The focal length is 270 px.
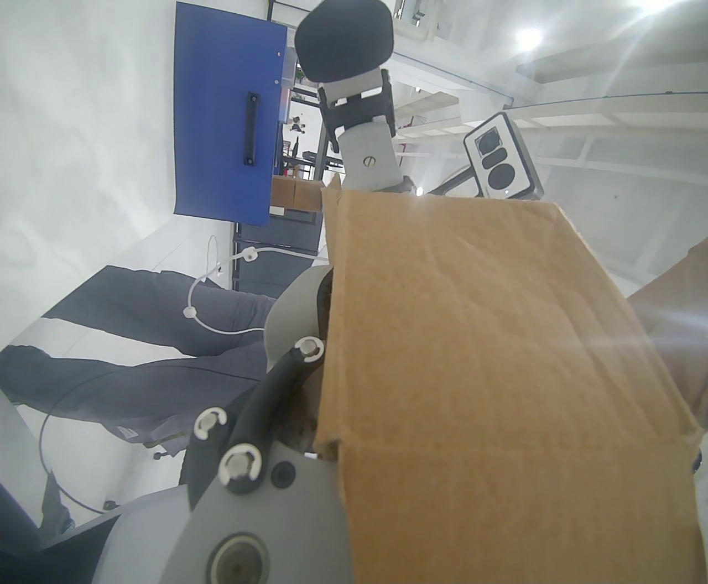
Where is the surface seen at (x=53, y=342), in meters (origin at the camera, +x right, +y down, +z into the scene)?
(-1.181, 0.203, 0.995)

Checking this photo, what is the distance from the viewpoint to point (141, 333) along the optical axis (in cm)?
71.5

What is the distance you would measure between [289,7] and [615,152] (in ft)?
20.783

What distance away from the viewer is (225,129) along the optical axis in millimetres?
528

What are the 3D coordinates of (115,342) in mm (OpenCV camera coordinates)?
(-1286, 282, 1435)

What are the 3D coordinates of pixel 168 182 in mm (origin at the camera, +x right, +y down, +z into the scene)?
(-325, -203, 478)

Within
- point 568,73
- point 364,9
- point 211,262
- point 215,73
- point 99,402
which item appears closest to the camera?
point 364,9

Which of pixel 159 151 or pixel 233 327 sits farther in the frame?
pixel 233 327

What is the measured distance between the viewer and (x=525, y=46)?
440.9cm

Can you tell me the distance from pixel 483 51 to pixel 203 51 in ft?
22.221

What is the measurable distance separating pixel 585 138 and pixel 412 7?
4.260 meters

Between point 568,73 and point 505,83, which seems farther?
point 505,83

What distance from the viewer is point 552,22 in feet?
12.335

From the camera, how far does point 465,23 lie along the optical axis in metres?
4.790

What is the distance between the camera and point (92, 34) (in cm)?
22.5

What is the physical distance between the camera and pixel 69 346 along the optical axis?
109.8 centimetres

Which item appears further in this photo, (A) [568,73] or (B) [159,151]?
(A) [568,73]

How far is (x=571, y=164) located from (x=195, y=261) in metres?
6.377

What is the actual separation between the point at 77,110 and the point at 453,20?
738.0 cm

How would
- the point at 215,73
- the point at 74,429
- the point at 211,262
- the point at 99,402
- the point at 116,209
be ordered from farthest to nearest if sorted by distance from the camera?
1. the point at 211,262
2. the point at 74,429
3. the point at 99,402
4. the point at 215,73
5. the point at 116,209

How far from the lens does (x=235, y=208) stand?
0.617 m

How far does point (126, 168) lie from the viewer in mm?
337

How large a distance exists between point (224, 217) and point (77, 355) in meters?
1.172
